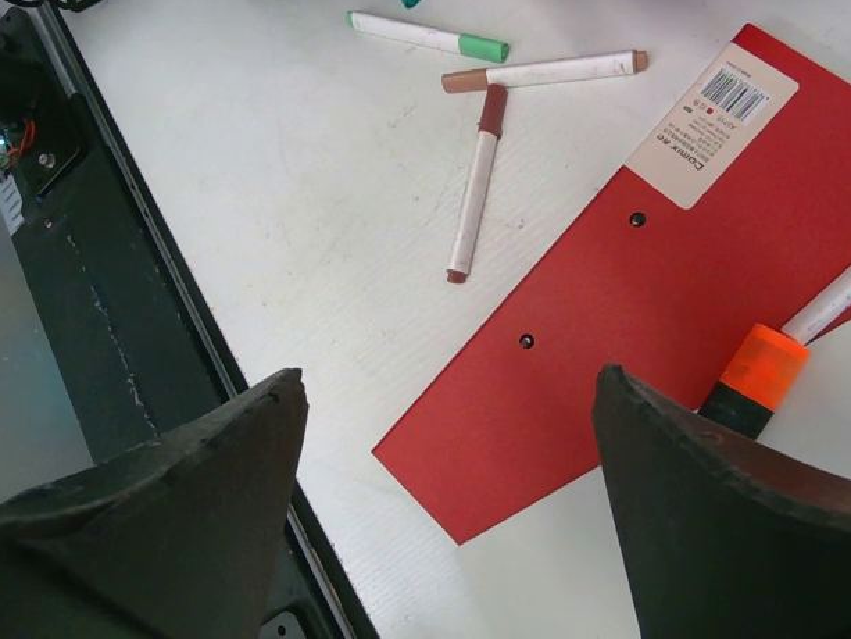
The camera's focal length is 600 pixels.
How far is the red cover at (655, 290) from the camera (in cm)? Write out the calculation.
Actual size ≈ 10.4 cm
Edge pixels: (583, 213), (724, 364)
Size in the image = √((724 - 583)² + (364 - 213)²) = 207 px
Distance = focal length × actual size / size in the image = 600 × 10.4 / 207 = 30.1 cm
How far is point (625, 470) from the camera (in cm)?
12.2
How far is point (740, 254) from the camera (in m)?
0.291
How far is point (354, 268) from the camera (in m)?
0.392
